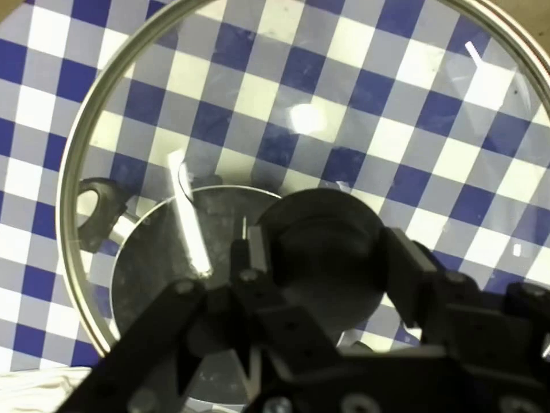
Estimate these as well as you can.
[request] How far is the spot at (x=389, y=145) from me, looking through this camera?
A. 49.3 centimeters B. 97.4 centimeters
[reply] A
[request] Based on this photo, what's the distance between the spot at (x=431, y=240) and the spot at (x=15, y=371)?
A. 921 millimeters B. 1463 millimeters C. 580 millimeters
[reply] C
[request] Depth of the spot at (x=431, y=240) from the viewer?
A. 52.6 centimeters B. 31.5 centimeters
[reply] A
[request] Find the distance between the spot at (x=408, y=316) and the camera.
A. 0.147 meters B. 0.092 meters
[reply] A
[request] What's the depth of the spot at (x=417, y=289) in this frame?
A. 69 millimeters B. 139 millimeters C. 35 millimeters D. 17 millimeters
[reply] B
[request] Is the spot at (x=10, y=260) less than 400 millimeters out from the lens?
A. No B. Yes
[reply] A
